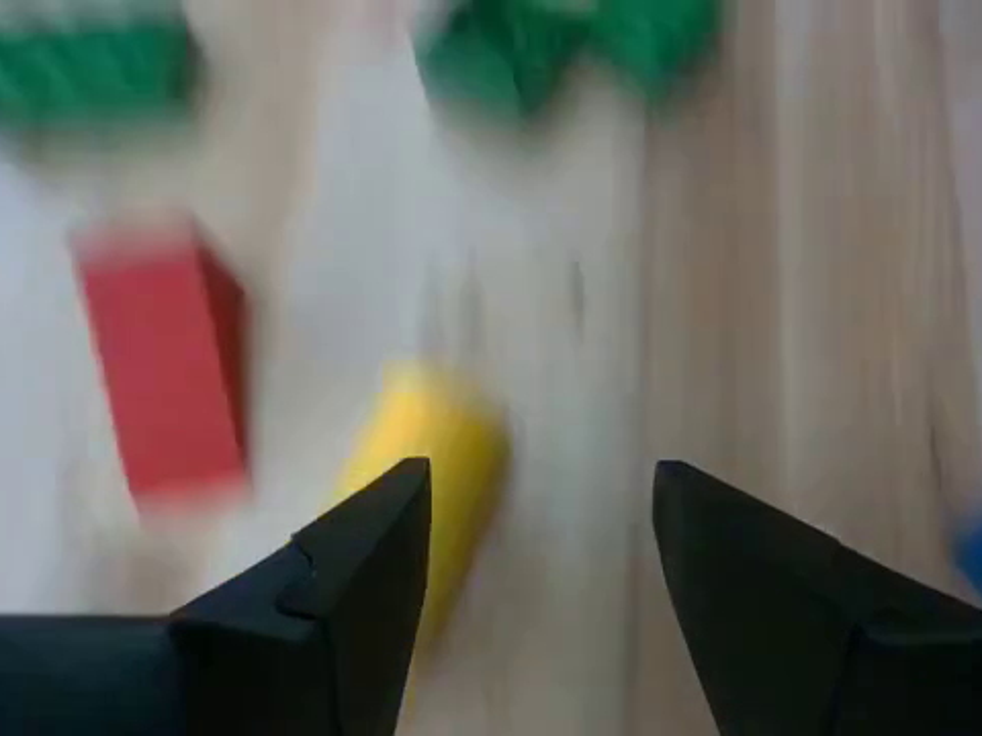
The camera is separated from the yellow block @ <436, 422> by 149 mm.
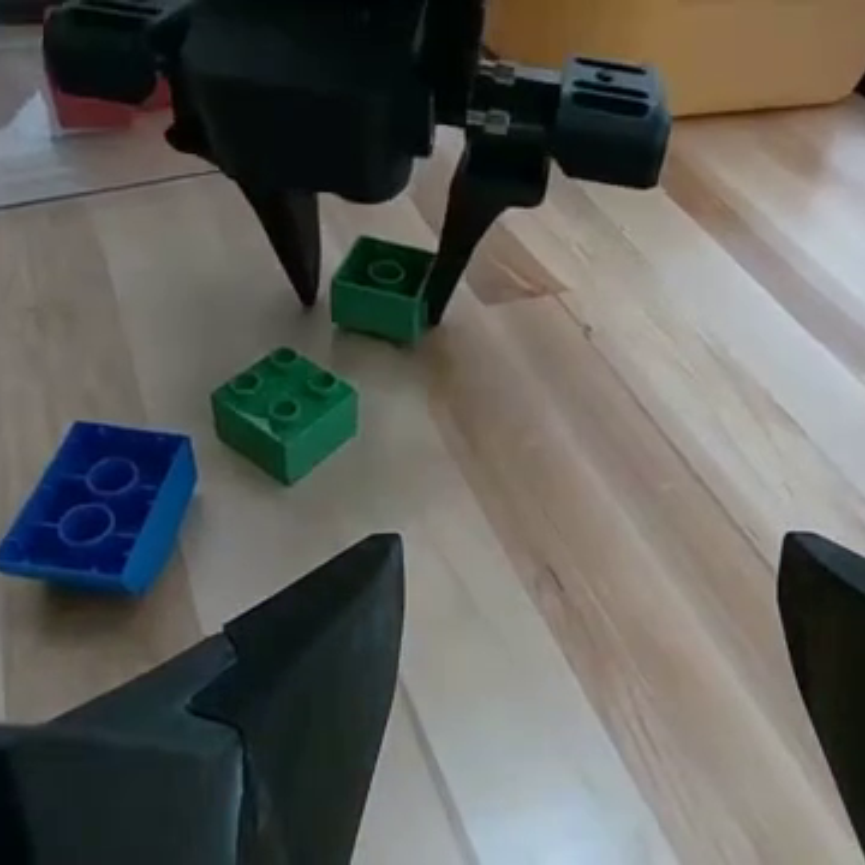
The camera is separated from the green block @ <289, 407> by 238 mm.
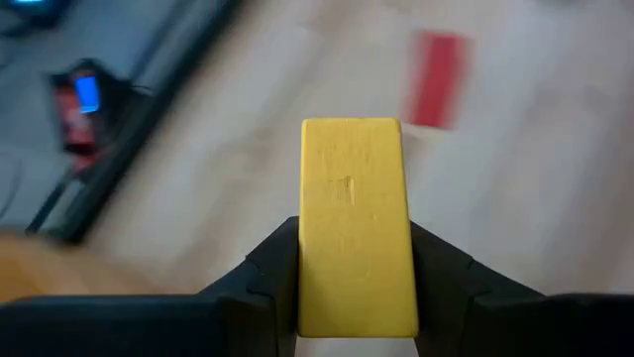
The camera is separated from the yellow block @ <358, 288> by 85 mm.
